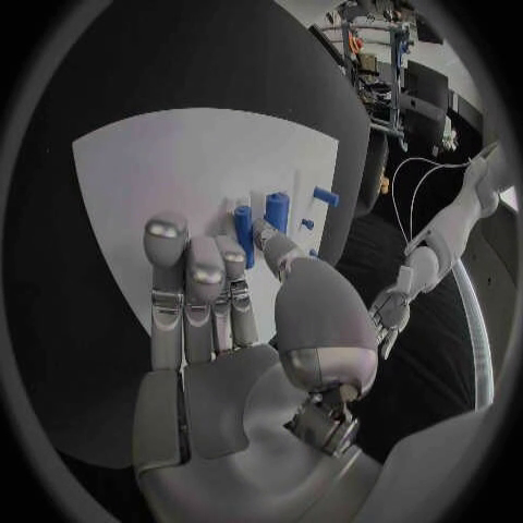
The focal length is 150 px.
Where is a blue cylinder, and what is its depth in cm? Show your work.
Location: (278, 208)
Edges: (265, 210), (288, 213)
Size in pixels = √((288 − 265)² + (213 − 210)²) = 23 px
Actual size ≈ 2.4 cm
Distance from the camera = focal length × actual size / size in pixels = 150 × 2.4 / 23 = 15.7 cm
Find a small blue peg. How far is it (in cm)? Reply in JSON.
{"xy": [325, 196], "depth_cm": 21.1}
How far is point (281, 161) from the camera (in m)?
0.16
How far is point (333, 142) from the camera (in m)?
0.23
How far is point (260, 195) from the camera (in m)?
0.16
